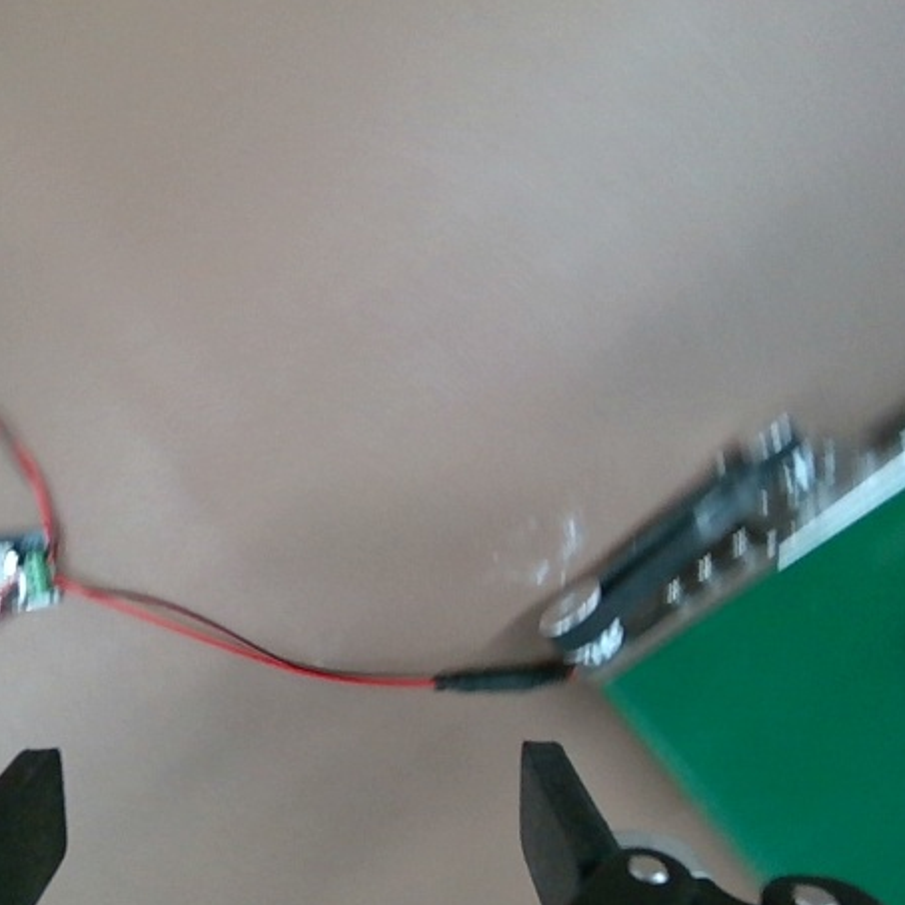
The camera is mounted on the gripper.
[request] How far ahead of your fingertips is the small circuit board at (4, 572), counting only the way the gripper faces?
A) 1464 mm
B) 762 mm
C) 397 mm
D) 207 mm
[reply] D)
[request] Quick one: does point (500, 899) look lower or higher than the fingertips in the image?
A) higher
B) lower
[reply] B)
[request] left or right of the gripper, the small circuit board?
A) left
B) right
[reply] A)
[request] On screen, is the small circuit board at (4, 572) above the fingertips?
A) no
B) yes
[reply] B)
